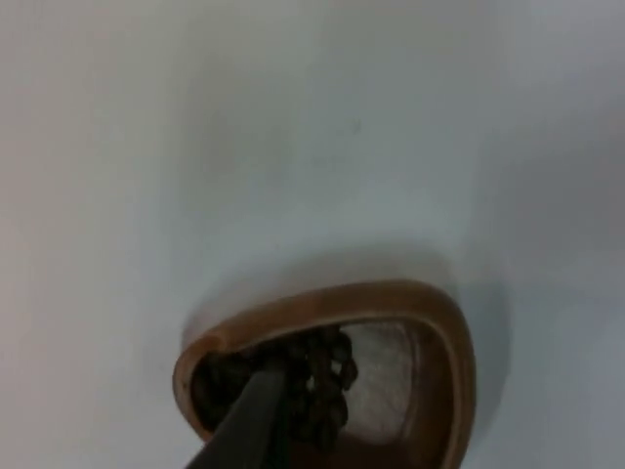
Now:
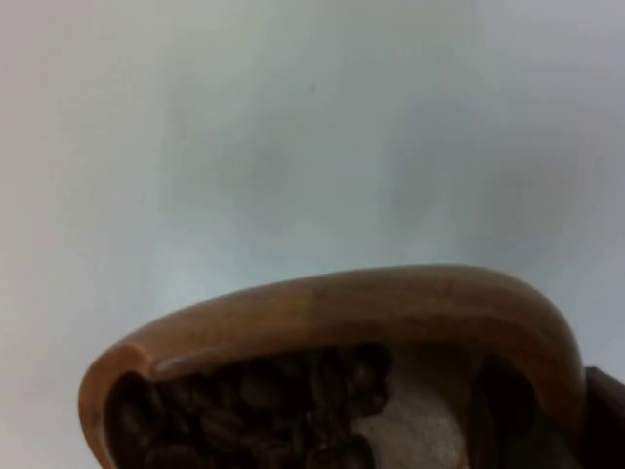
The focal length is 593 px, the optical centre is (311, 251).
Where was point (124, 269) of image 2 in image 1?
[152, 309]
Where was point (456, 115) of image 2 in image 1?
[510, 155]
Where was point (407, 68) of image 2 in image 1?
[459, 105]
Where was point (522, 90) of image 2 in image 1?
[583, 130]
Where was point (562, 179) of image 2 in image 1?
[622, 225]
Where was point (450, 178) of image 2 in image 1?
[502, 221]
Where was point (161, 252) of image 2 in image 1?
[191, 292]
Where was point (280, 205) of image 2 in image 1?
[318, 246]
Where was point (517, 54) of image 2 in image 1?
[578, 91]
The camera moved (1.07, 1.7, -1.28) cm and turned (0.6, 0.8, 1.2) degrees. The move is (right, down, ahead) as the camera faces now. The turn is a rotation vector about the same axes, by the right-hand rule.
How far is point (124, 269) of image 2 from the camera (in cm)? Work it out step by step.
Match in image 1: (152, 309)
Lens distortion: small
Without the rotation = (152, 309) rotated by (-0.6, -0.8, -1.2) degrees = (144, 319)
Parallax in y = 319 - 269 = 50 px
Pixels from centre = 319 - 251 = 68 px
Depth = (focal length * move down - pixels from centre * move ahead) / parallax = (593 * 1.7 - 68 * (-1.28)) / 50 = (1008.1 - (-87.04)) / 50 = 1095.14 / 50 = 21.9 cm
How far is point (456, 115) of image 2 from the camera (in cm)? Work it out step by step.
Match in image 1: (510, 155)
Lens distortion: small
Without the rotation = (510, 155) rotated by (-0.6, -0.8, -1.2) degrees = (499, 158)
Parallax in x = 499 - 456 = 43 px
Pixels from centre = 499 - 311 = 188 px
Depth = (focal length * move right - pixels from centre * move ahead) / parallax = (593 * 1.07 - 188 * (-1.28)) / 43 = (634.51 - (-240.64)) / 43 = 875.15 / 43 = 20.4 cm
